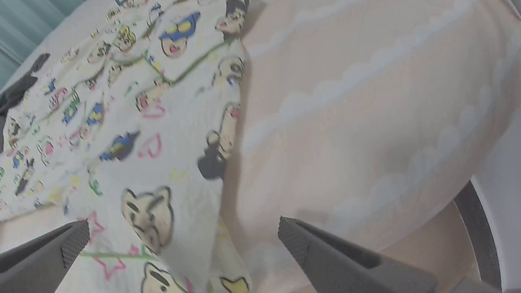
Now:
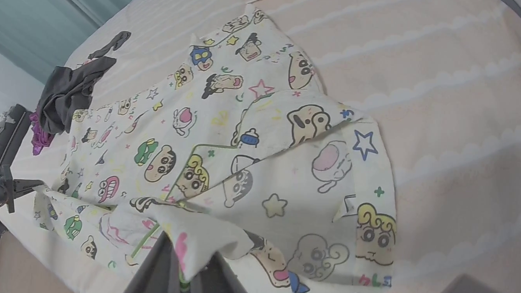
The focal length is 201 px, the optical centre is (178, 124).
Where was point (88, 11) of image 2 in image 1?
[9, 51]
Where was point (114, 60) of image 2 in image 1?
[35, 79]
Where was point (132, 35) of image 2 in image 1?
[51, 55]
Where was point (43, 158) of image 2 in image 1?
out of view
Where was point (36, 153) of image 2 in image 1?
out of view
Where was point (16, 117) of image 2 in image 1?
out of view
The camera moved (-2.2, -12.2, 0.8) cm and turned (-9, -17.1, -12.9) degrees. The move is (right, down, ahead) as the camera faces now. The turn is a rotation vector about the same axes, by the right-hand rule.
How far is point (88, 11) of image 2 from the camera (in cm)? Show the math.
Match in image 1: (9, 51)
Lens distortion: too large to triangulate
Estimated depth ≈ 158.1 cm
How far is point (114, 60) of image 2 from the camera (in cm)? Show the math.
Match in image 1: (35, 79)
Lens distortion: too large to triangulate
Estimated depth ≈ 66.3 cm
